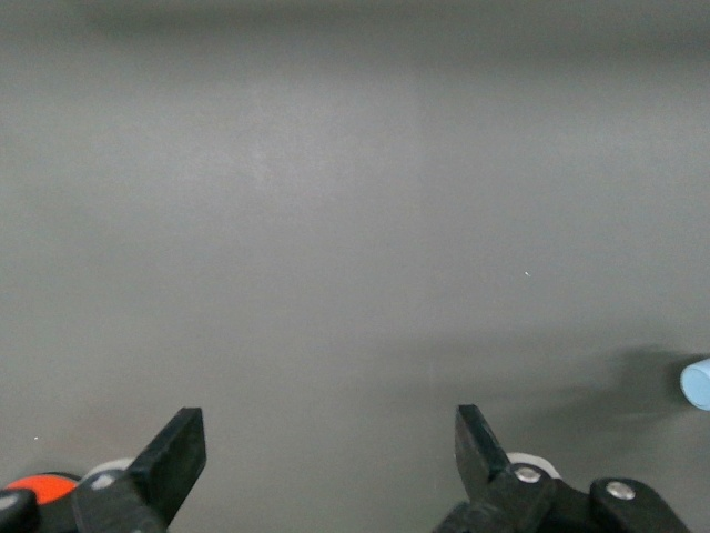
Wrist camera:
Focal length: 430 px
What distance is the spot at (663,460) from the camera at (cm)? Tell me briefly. 60.2 cm.
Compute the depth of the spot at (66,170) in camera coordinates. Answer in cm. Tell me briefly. Looks like 57.0 cm.
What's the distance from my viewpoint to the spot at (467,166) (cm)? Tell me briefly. Around 56.5 cm.
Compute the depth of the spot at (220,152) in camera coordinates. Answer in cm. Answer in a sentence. The camera is 56.6 cm from the spot at (220,152).
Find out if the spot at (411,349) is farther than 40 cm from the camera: Yep
